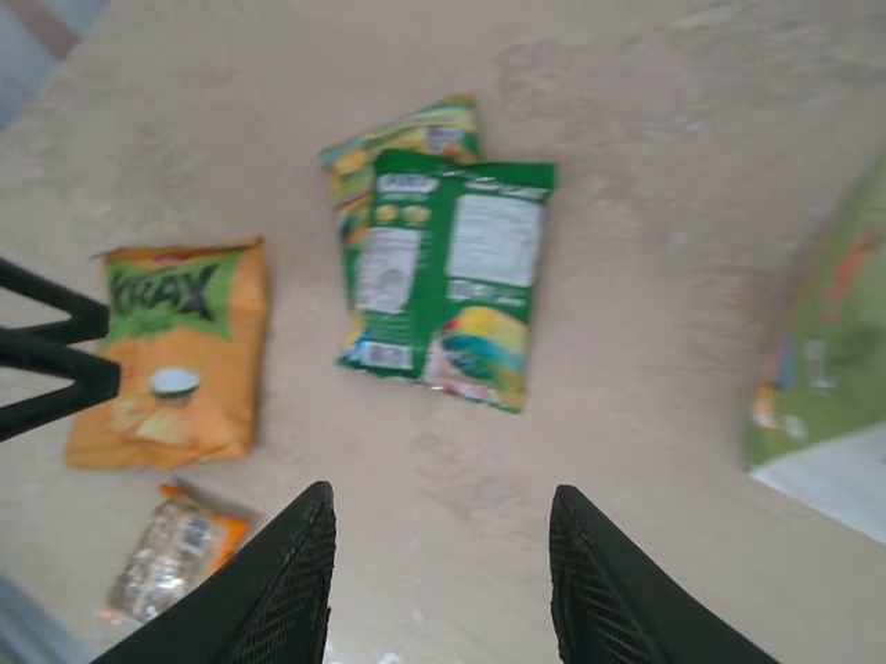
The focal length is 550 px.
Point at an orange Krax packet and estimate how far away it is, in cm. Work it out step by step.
Location: (173, 353)
Opposite edges: (157, 466), (184, 247)
Apparent size = √((184 - 157)² + (466 - 247)²) = 221 px
True size ≈ 16.7 cm
Depth = focal length · true size / apparent size = 550 · 16.7 / 221 = 41.6 cm
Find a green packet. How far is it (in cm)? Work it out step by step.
Location: (450, 277)
Opposite edges: (427, 385), (458, 163)
Apparent size = √((458 - 427)² + (385 - 163)²) = 224 px
True size ≈ 15.8 cm
Depth = focal length · true size / apparent size = 550 · 15.8 / 224 = 38.8 cm
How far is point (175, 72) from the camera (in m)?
0.546
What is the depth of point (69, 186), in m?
0.524
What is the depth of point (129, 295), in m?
0.418
